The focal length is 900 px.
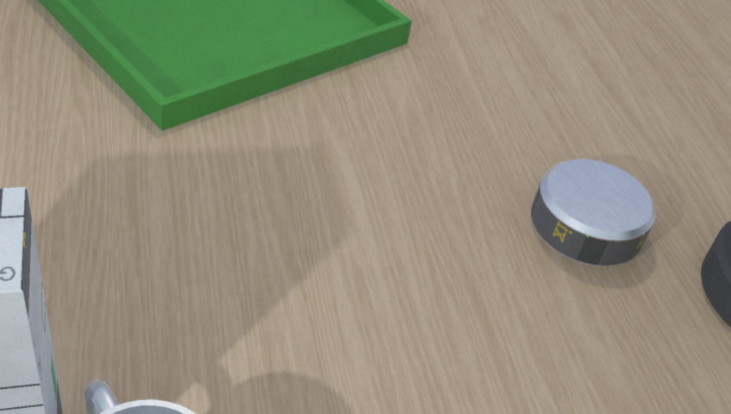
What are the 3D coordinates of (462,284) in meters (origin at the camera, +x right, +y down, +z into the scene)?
(0.066, 0.053, 0.612)

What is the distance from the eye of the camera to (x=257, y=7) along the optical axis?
827mm

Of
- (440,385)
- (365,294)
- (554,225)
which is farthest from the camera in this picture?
(554,225)

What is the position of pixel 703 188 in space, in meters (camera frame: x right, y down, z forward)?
(0.274, -0.015, 0.727)

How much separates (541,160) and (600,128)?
0.080 m

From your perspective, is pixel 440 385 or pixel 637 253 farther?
pixel 637 253

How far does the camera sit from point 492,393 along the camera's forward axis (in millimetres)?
549

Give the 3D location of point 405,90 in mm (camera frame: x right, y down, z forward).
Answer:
(34, -99, 768)

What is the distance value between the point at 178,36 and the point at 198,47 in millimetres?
23

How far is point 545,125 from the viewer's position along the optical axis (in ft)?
2.493

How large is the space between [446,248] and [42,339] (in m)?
0.305

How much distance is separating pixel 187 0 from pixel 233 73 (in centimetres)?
11.8

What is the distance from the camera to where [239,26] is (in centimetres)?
80.0

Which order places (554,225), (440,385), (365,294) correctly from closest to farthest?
(440,385)
(365,294)
(554,225)

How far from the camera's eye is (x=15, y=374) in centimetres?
37.8

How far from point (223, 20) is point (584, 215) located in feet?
1.223

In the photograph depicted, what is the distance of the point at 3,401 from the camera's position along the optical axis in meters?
0.388

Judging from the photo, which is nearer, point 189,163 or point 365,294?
point 365,294

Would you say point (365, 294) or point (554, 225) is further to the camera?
point (554, 225)

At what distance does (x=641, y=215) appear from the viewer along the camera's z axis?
637mm

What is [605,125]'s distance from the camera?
772 millimetres

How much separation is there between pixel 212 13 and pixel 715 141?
1.502 feet

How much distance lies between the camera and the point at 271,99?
0.733 metres
